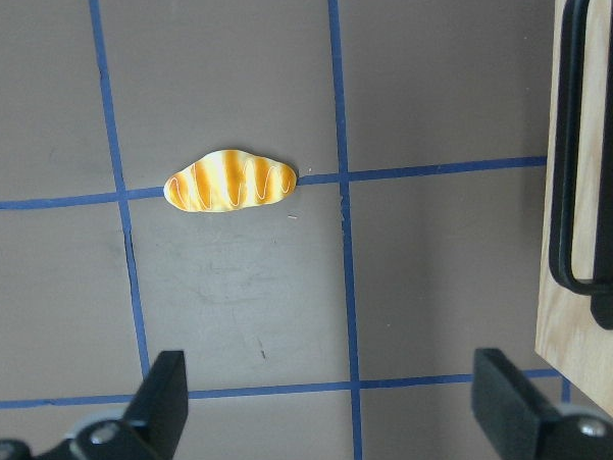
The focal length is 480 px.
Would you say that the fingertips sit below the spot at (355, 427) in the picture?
no
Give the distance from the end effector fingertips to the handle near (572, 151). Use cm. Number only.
19.7
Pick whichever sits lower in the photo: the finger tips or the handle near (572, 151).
the finger tips
